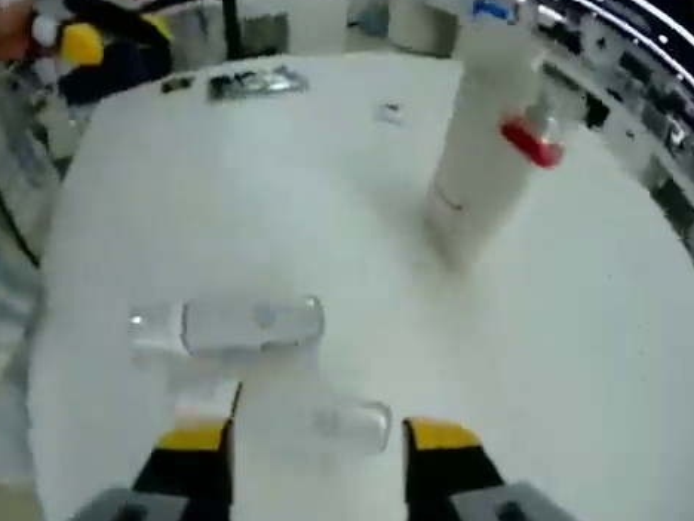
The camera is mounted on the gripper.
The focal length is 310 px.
Input: What's the straight distance from the red collar at (528, 141) over to the tall white tube at (478, 123), in millimetres?
Output: Around 46 millimeters.
Input: What's the straight distance from the small flat packet at (392, 112) over to the spot at (429, 45), in millimetres?
Output: Around 3574 millimeters.
Input: What's the straight distance from the spot at (448, 339) over to the spot at (263, 131), in millimetres?
Output: Around 296 millimeters.
Input: What's the straight distance from the spot at (303, 379) over to the spot at (467, 224), in millimetres?
Output: Around 158 millimeters.
Input: What's the straight distance from the spot at (463, 113) over to the spot at (217, 267), in millimetres?
Output: Around 215 millimeters.
